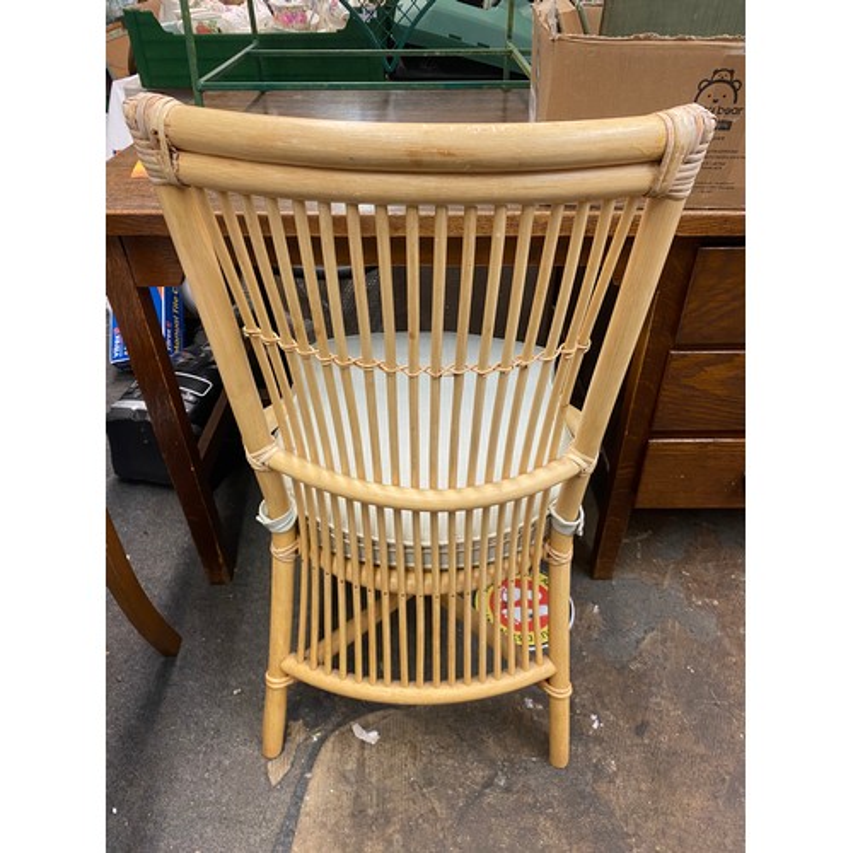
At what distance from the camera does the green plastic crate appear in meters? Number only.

1.82

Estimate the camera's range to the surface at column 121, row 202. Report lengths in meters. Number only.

1.32

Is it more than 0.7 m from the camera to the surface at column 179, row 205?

yes

